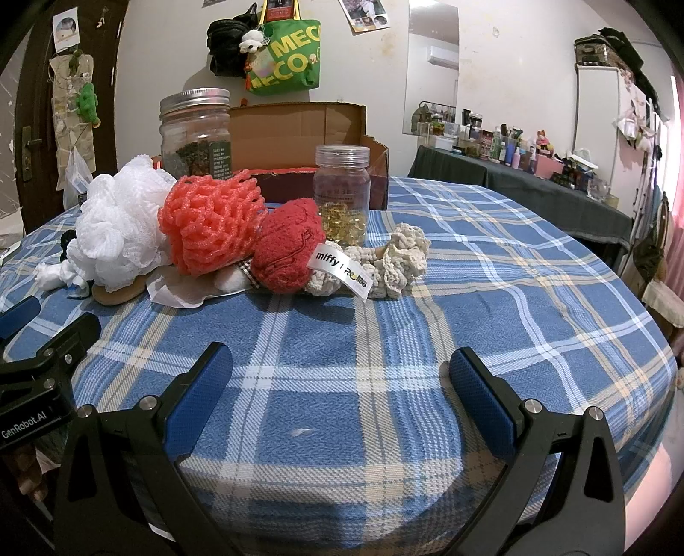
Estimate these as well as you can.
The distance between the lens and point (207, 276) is 14.9cm.
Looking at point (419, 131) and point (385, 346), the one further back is point (419, 131).
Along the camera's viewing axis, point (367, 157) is 18.0cm out.
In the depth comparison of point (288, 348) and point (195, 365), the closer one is point (195, 365).
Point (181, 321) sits 12.5cm from the camera.
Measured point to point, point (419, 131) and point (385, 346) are 139.9cm apart.
